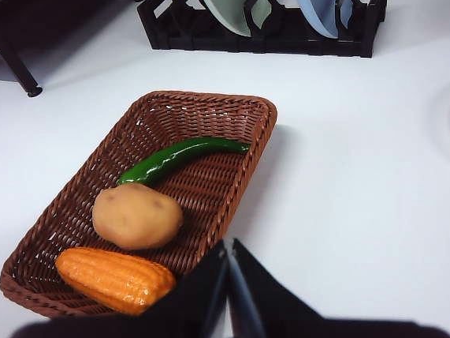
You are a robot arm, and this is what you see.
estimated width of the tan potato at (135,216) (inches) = 2.4
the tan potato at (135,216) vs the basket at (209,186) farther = basket
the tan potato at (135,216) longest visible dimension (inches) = 3.3
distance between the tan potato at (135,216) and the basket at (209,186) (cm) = 10.9
